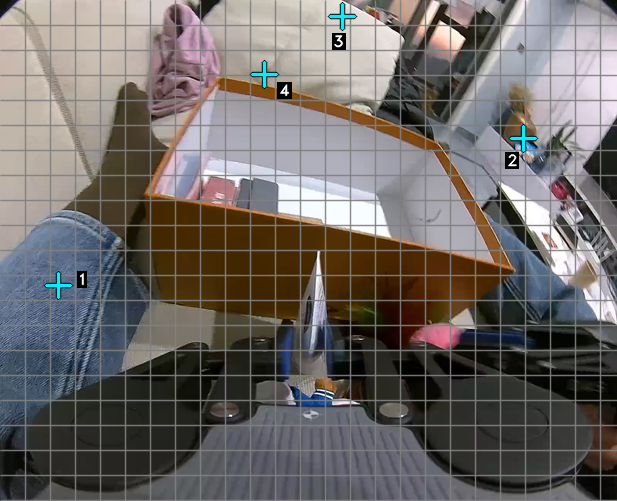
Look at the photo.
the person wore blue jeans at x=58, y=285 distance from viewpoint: 4.7 inches.
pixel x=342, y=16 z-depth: 19.2 inches.
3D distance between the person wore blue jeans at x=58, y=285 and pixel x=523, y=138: 112.3 inches.
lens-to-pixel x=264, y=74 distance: 17.3 inches.
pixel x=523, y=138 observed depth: 72.9 inches.
